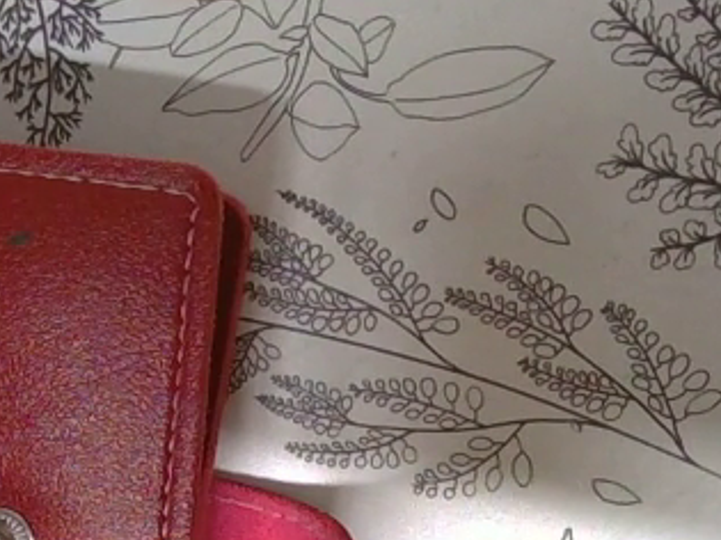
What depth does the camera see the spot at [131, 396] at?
109 mm
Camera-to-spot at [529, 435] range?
119 mm
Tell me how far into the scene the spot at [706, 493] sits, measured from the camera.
117 mm
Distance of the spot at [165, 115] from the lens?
120 mm
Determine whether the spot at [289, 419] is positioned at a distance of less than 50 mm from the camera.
no
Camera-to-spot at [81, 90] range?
121 mm
